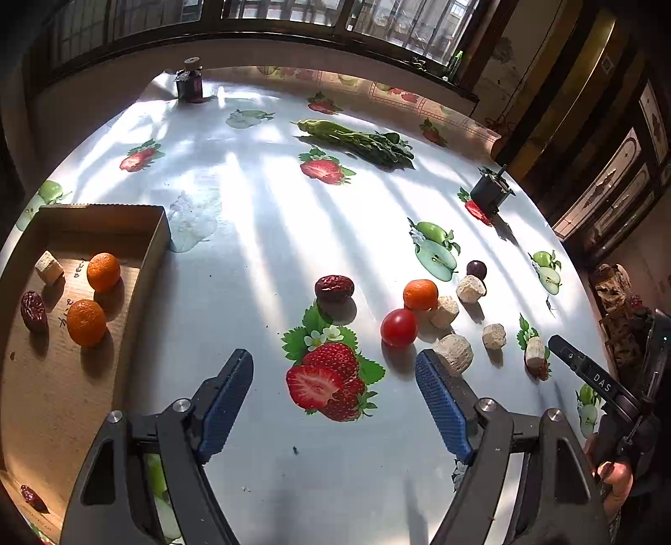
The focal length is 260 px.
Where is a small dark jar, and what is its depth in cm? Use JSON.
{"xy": [189, 84], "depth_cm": 34.4}
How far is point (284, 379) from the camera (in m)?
0.169
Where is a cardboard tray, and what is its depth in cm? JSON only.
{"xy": [155, 239], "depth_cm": 16.3}
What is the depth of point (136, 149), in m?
0.259
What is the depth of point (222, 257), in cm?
20.6
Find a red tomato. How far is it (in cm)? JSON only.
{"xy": [399, 328], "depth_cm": 18.7}
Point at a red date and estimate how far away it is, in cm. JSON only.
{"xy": [334, 287], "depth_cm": 19.8}
